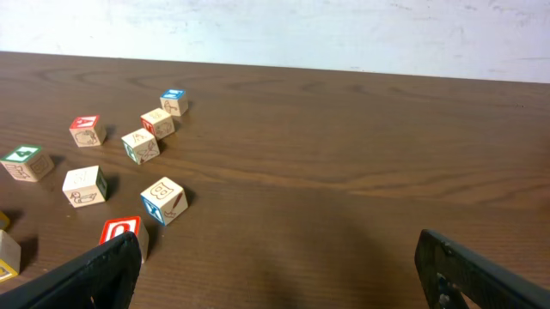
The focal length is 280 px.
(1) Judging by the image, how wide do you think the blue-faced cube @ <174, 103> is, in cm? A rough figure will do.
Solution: That'd be about 4 centimeters.
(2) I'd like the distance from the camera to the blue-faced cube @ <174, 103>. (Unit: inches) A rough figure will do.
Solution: Maybe 16 inches.
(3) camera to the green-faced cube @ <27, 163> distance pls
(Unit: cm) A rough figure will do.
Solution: 31 centimeters, roughly.
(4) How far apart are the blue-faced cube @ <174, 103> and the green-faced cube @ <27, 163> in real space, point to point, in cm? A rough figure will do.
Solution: Straight line: 19 centimeters.
